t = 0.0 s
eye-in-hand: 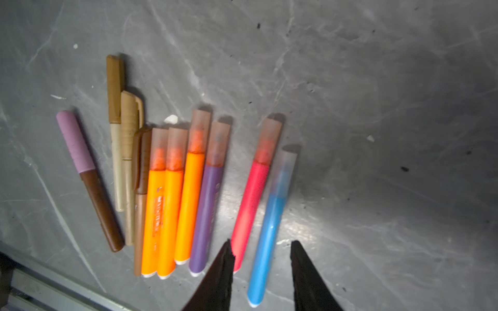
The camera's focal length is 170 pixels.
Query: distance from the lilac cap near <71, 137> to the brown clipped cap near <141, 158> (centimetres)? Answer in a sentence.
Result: The 3D distance between the lilac cap near <71, 137> and the brown clipped cap near <141, 158> comes to 7.7 centimeters.
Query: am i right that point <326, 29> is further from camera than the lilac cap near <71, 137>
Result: no
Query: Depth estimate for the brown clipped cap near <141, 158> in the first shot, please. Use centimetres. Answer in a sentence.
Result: Seen from the camera, the brown clipped cap near <141, 158> in the first shot lies at a depth of 15.5 centimeters.
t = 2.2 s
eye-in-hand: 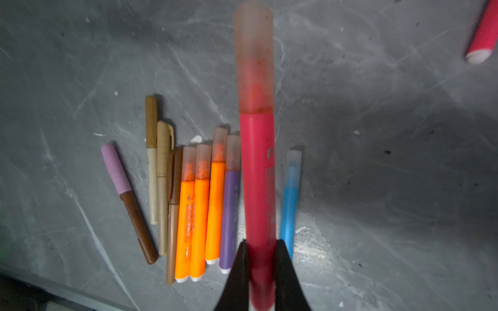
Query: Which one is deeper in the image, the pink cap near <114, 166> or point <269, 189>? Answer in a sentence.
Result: Between point <269, 189> and the pink cap near <114, 166>, the more distant from the lens is the pink cap near <114, 166>.
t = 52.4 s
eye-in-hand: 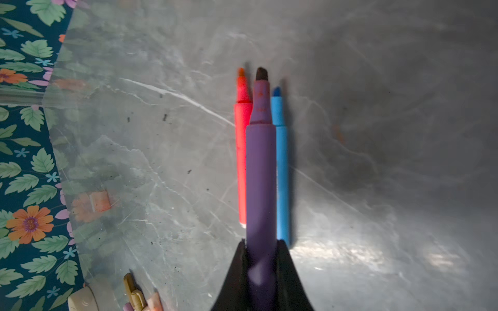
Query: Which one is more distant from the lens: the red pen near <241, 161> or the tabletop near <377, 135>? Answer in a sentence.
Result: Of the red pen near <241, 161> and the tabletop near <377, 135>, the more remote from the camera is the red pen.
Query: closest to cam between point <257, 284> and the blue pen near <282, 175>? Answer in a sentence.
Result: Depth-wise, of point <257, 284> and the blue pen near <282, 175>, the nearer is point <257, 284>.
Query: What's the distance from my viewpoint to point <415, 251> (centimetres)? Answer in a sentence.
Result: Point <415, 251> appears at a camera distance of 10.0 centimeters.
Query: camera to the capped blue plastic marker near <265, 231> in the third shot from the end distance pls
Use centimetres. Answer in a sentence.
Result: The estimated depth of the capped blue plastic marker near <265, 231> in the third shot from the end from the camera is 14.8 centimeters.
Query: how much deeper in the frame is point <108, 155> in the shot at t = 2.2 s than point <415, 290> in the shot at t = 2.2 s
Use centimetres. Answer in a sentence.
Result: The difference in camera distance, point <108, 155> in the shot at t = 2.2 s minus point <415, 290> in the shot at t = 2.2 s, is 2.9 centimeters.
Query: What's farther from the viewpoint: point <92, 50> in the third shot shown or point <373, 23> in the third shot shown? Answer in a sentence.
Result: From the camera's viewpoint, the farther of point <92, 50> in the third shot shown and point <373, 23> in the third shot shown is point <92, 50> in the third shot shown.
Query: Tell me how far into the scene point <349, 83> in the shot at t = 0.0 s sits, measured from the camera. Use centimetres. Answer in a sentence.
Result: The depth at point <349, 83> in the shot at t = 0.0 s is 14.3 centimeters.
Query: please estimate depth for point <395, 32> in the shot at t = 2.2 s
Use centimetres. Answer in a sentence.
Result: From where the picture was taken, point <395, 32> in the shot at t = 2.2 s is about 18.7 centimeters away.
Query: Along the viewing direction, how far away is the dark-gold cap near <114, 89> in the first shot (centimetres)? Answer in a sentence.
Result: The depth of the dark-gold cap near <114, 89> in the first shot is 15.3 centimeters.
